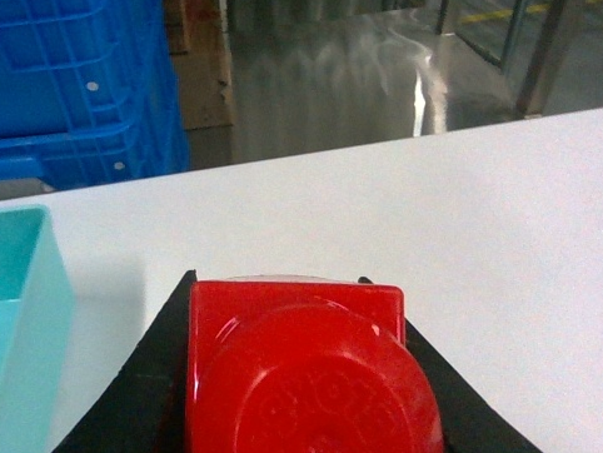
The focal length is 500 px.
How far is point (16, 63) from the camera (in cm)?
49.8
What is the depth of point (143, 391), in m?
0.07
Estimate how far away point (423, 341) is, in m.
0.07
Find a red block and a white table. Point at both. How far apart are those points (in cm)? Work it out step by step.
Red block: pixel (303, 378), depth ≈ 6.1 cm
White table: pixel (447, 228), depth ≈ 46.4 cm
Offset in the image plane ≈ 19.6 cm
Depth offset = 46.4 − 6.1 = 40.3 cm
Total distance = √(offset in the image plane² + depth offset²) = √(19.6² + 40.3²) = 44.8 cm
